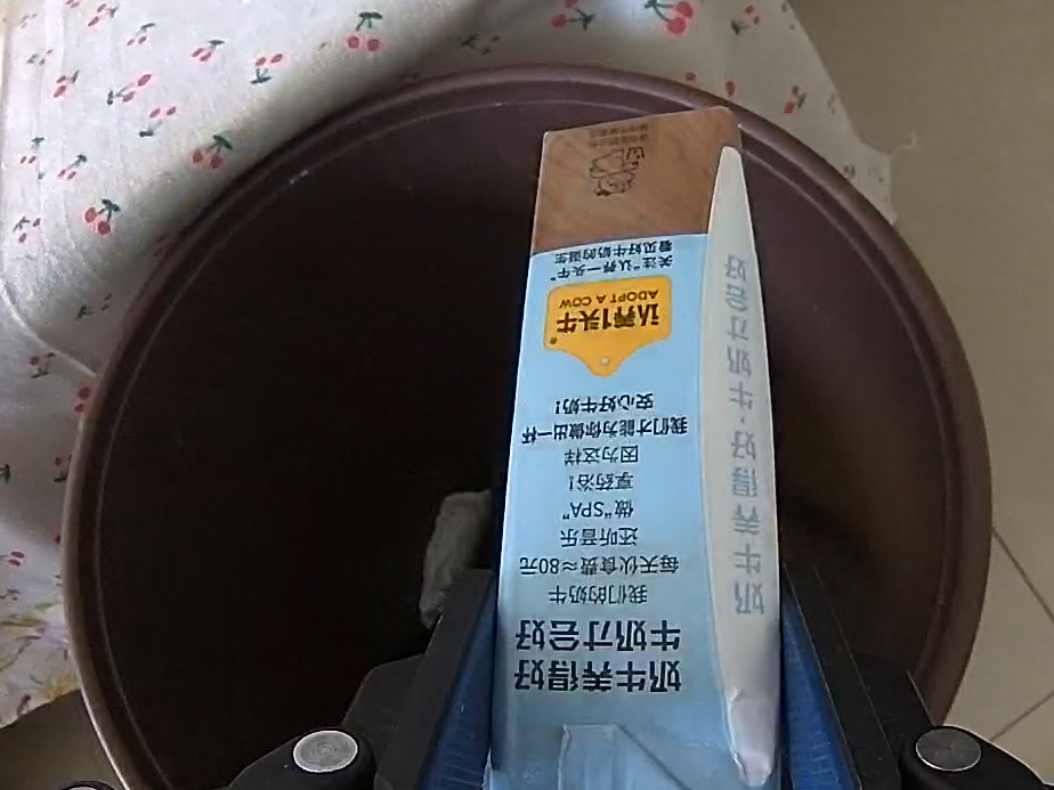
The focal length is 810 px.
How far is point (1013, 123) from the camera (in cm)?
49.3
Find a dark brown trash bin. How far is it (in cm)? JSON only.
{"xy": [958, 461], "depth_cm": 17.0}
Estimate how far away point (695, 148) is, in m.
0.13
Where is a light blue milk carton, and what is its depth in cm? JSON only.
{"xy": [627, 506], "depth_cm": 11.0}
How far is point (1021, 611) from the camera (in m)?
0.38
